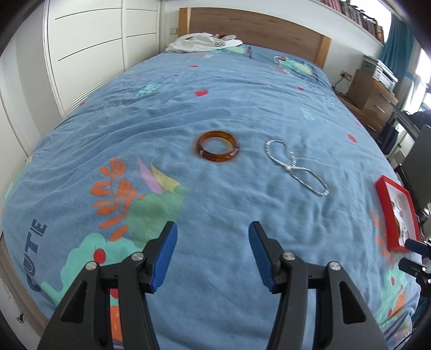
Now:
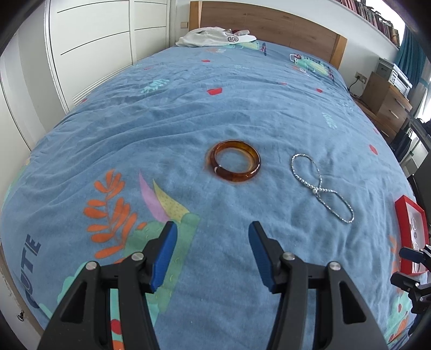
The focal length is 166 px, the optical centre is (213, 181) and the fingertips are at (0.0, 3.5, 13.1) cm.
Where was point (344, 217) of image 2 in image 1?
[318, 190]
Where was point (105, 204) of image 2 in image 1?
[109, 184]
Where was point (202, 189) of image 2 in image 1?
[191, 167]
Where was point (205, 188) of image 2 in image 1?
[193, 166]
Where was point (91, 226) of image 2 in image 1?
[97, 202]
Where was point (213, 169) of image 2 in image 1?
[199, 152]
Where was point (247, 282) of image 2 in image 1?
[230, 239]
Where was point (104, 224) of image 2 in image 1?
[109, 200]
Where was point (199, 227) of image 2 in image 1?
[188, 195]
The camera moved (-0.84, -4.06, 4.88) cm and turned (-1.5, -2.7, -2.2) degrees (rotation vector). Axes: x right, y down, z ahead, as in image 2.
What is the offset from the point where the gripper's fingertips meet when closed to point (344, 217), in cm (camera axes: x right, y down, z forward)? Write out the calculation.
Match in image 1: (318, 190)
Lens distortion: too large to triangulate
Depth ≈ 19.9 cm
Right of the camera ≈ 21.1 cm
Down from the camera ≈ 5.8 cm
Offset = (right, down, depth) − fingertips = (21.1, 5.8, 19.9) − (0.0, 3.5, 13.1) = (21.1, 2.3, 6.8) cm
Between the fingers? no
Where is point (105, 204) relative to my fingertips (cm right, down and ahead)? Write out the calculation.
Match in image 1: (109, 184)
Lens distortion: too large to triangulate
Depth ≈ 19.5 cm
Right of the camera ≈ -15.2 cm
Down from the camera ≈ 3.2 cm
Offset = (right, down, depth) − fingertips = (-15.2, 3.2, 19.5) − (0.0, 3.5, 13.1) = (-15.2, -0.3, 6.4) cm
Between the fingers? no
